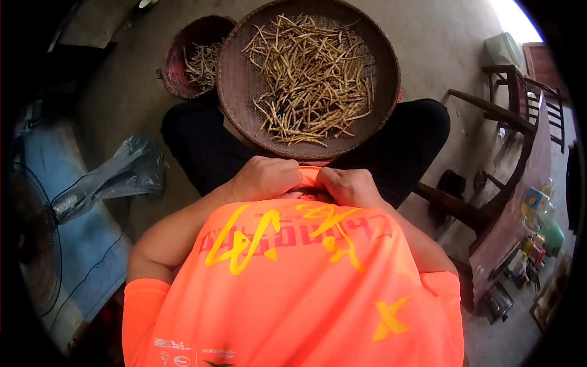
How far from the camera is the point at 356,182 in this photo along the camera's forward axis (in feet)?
0.903

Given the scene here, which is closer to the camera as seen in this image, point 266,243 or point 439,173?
point 266,243

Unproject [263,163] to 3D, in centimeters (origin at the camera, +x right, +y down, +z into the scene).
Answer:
(-4.7, -3.5, 27.5)

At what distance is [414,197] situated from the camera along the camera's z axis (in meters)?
0.890

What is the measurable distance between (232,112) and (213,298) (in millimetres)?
436

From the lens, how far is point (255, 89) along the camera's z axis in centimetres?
46.4

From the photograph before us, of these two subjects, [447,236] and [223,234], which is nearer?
[223,234]

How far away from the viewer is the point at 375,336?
0.109 meters

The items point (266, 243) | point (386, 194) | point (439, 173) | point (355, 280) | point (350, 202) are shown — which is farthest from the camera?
point (439, 173)

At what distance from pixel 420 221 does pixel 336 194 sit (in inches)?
37.69

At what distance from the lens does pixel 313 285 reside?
0.478 feet

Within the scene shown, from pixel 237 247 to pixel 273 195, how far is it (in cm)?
10.9

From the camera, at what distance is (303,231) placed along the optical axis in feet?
0.664

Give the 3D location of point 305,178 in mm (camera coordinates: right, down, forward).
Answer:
(19, -15, 345)

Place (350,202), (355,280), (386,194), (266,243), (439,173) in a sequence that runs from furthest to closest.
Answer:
(439,173) > (386,194) > (350,202) > (266,243) > (355,280)

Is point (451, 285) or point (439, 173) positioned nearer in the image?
point (451, 285)

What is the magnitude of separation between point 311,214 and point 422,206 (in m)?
0.941

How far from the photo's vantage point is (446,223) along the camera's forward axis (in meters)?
0.810

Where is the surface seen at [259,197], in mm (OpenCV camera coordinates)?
(-51, 15, 264)

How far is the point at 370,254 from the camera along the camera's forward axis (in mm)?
174

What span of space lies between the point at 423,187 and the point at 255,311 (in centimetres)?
61.2

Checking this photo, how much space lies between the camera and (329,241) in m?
0.192

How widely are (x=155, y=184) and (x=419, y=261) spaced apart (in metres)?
1.114
